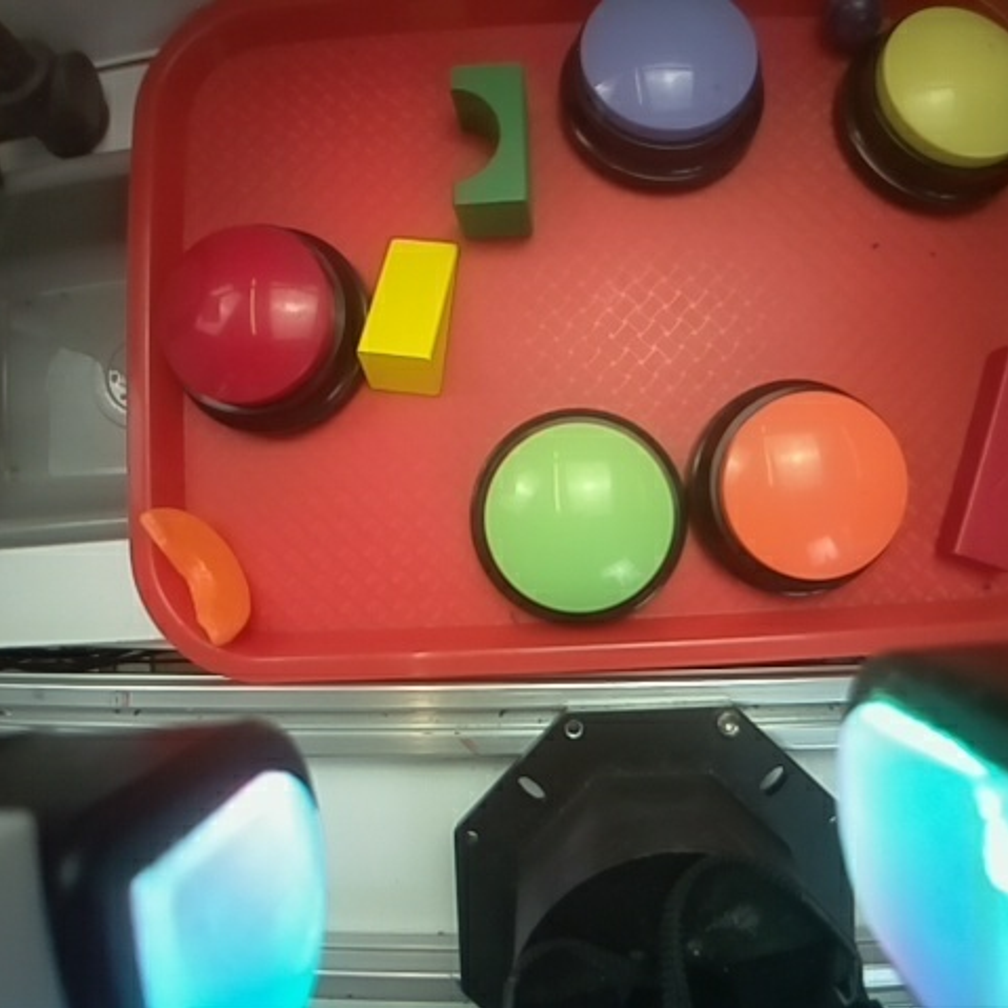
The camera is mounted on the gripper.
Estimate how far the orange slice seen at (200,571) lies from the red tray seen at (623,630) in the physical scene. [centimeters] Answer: around 19.3 centimeters
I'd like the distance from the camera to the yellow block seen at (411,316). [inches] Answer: around 12.2 inches
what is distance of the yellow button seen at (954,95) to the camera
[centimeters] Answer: around 30.3 centimeters
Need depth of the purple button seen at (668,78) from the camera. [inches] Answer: around 11.8 inches
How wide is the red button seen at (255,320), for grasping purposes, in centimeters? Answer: around 8.7 centimeters
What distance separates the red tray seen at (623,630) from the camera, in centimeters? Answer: around 32.0 centimeters
